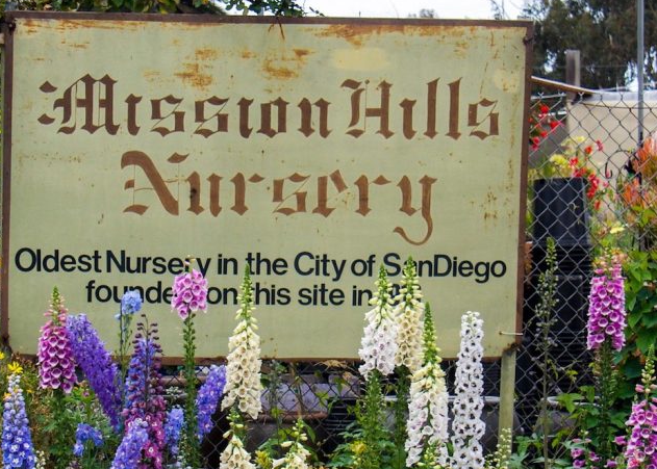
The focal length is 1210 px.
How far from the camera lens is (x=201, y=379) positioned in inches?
215

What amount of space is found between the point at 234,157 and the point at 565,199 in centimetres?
210

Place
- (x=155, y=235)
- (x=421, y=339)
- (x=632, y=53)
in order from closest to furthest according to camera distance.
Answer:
(x=421, y=339), (x=155, y=235), (x=632, y=53)

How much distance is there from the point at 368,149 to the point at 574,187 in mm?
1724

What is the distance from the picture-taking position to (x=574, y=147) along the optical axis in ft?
33.6

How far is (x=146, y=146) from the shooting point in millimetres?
4980

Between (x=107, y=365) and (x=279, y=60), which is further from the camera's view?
(x=279, y=60)

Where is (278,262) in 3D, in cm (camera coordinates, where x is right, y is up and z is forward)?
(-21, -12, 499)

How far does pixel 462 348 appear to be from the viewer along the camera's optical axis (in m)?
4.17

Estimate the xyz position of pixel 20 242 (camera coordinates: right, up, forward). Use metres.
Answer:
(-1.27, -0.03, 4.91)

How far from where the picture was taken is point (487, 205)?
505 centimetres

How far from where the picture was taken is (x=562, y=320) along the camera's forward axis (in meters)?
6.02

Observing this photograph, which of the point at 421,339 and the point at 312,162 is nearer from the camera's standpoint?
the point at 421,339

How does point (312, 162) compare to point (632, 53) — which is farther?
point (632, 53)

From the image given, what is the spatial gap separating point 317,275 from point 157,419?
1.36m

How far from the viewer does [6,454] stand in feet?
12.4

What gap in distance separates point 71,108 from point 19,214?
488mm

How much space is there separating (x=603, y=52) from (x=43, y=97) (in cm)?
3492

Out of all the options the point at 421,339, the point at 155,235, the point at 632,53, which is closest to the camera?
the point at 421,339

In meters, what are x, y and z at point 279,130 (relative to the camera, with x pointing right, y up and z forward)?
(-0.20, 0.43, 5.02)

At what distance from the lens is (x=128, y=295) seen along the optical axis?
4.14m

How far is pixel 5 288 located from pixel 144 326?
0.82 m

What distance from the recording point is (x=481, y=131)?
5.06 meters
